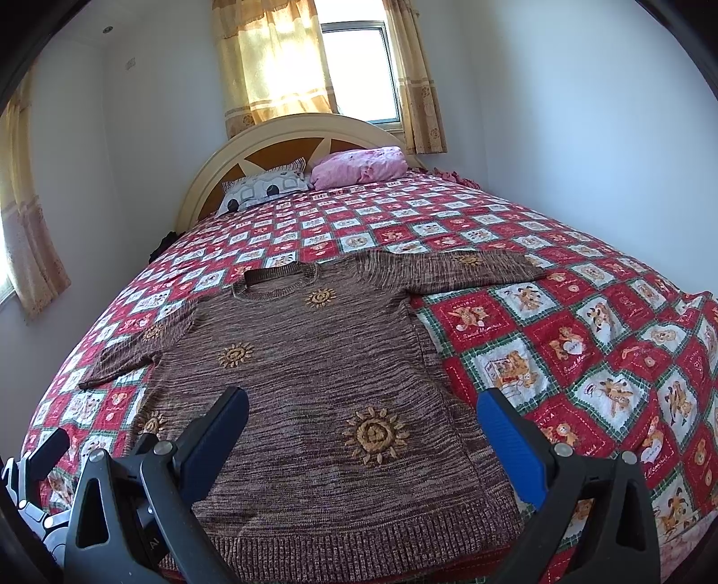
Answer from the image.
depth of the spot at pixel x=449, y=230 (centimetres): 65.8
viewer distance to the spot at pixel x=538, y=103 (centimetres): 109.6
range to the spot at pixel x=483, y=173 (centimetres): 195.3
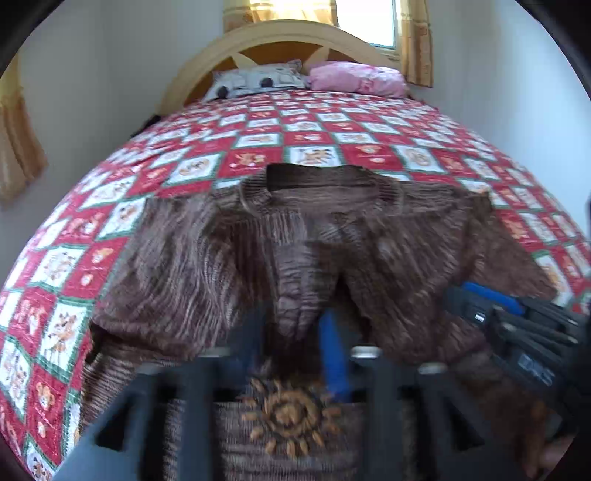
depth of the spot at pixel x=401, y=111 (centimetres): 65.7
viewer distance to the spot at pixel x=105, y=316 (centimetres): 13.9
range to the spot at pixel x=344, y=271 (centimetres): 16.1
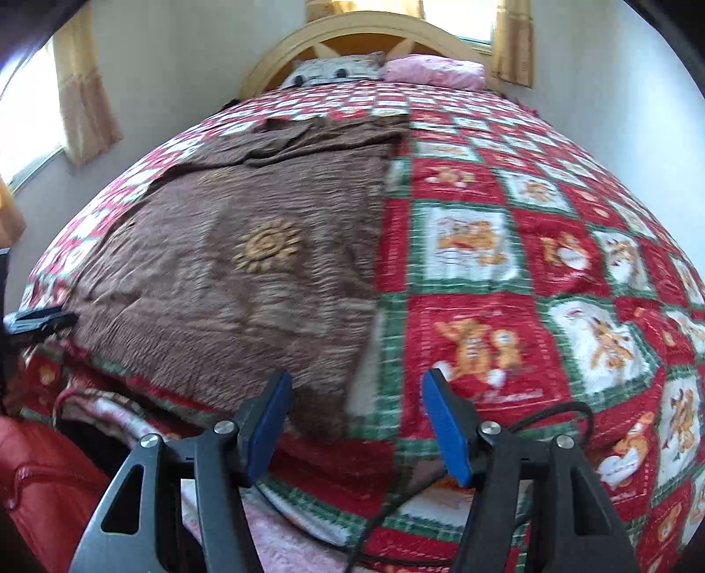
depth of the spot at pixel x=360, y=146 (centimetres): 29.7
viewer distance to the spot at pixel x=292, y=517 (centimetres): 11.3
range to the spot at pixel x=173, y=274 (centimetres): 19.5
